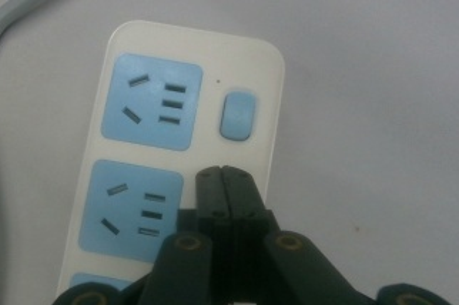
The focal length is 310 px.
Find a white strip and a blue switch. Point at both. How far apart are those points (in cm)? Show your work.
White strip: pixel (191, 93), depth ~ 11.7 cm
Blue switch: pixel (235, 114), depth ~ 11.6 cm
Offset across the image ~ 1.8 cm
Depth offset = 11.7 - 11.6 = 0.1 cm
Straight-line distance = sqrt(offset across the image**2 + depth offset**2) = sqrt(1.8**2 + 0.1**2) = 1.8 cm
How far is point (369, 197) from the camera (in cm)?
14.3
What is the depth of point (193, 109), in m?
0.12
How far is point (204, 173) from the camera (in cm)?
11.2
